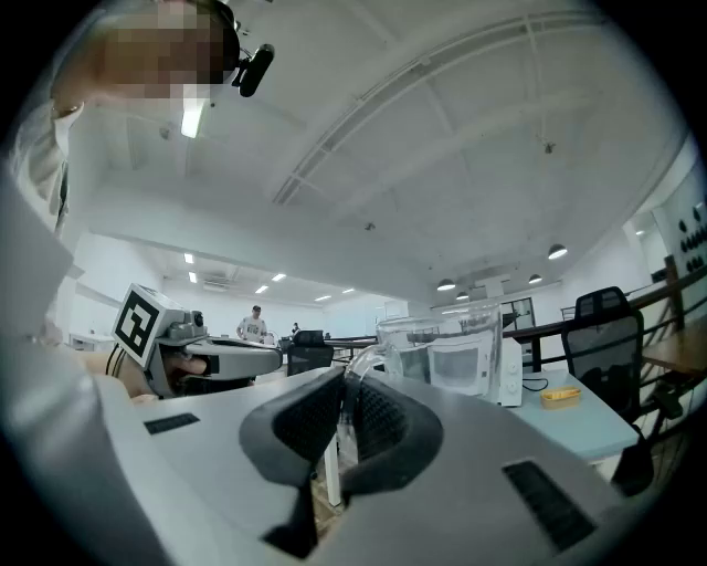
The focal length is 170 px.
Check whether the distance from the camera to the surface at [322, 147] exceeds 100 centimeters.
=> yes
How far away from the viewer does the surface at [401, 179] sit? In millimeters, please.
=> 2651 millimeters
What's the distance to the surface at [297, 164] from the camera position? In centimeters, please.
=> 208.6 centimeters
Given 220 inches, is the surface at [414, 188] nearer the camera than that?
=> yes
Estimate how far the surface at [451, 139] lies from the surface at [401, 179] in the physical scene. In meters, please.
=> 1.062 meters
